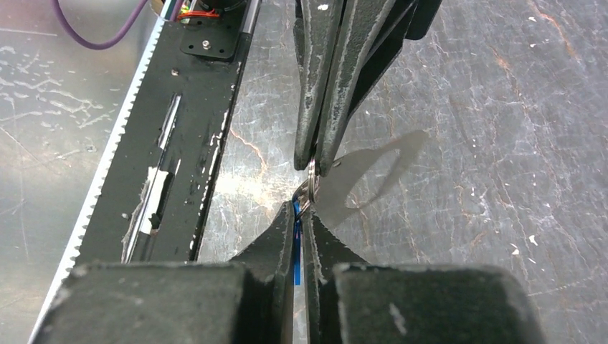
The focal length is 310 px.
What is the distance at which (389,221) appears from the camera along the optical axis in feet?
1.091

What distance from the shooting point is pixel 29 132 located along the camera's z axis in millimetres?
356

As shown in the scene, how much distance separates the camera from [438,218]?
0.334 meters

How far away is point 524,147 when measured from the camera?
1.197ft

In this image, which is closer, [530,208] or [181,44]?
[530,208]

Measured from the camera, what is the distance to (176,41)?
401mm

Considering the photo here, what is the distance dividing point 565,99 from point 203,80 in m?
0.456

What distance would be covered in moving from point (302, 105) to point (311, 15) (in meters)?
0.028

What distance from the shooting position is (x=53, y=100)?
0.370m

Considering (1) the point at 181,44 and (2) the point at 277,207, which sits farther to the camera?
(1) the point at 181,44

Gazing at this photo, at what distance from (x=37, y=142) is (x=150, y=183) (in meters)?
0.144

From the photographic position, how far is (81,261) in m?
0.311

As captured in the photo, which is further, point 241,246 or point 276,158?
point 276,158

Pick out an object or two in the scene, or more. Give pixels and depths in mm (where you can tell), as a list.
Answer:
- metal keyring (310, 188)
- blue-headed key (295, 247): 90 mm
- table (466, 143): 365 mm

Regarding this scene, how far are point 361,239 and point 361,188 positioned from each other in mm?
57

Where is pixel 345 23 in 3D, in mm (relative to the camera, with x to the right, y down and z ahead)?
(13, -47, 97)

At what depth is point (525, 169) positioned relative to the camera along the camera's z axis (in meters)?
0.356

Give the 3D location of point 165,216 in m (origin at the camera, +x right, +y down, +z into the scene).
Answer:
(-0.146, 0.046, 0.330)
